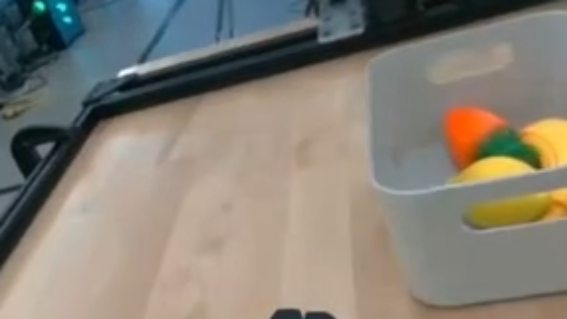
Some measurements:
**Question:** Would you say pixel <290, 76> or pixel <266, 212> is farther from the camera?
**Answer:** pixel <290, 76>

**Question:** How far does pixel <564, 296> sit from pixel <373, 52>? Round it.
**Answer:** approximately 41 cm

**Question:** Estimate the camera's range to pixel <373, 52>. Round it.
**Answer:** approximately 69 cm

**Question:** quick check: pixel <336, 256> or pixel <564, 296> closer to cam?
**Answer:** pixel <564, 296>

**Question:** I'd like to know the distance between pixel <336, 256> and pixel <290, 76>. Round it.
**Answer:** approximately 33 cm

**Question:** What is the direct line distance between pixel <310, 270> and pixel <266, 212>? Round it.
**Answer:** approximately 9 cm

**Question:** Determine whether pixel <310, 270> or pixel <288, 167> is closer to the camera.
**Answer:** pixel <310, 270>

